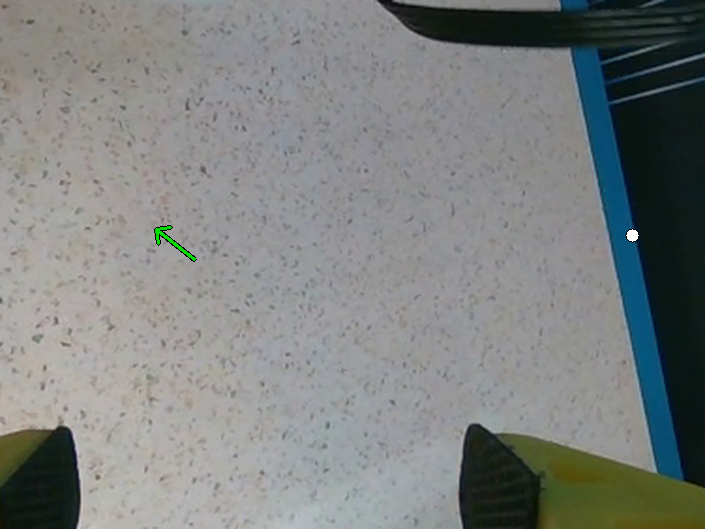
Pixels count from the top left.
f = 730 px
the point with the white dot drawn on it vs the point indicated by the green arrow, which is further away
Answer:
the point with the white dot drawn on it
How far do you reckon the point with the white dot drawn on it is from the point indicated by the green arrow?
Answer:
around 47.6 centimetres
